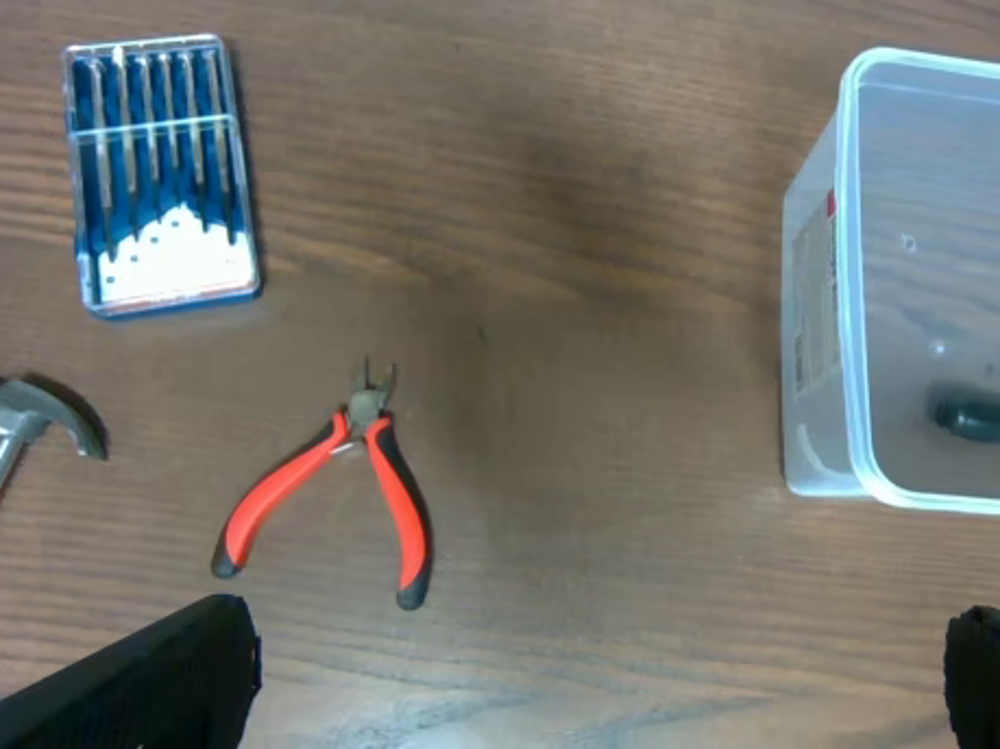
[request] Pushing it away from the image centre, which direction does the drill-bit case at [160, 186] go: left or right?
[reply] left
[request] If the robot grabbed at the view's centre and missed the drill-bit case at [160, 186], on which side of the drill-bit case at [160, 186] did that attempt land, right or left?
[reply] right
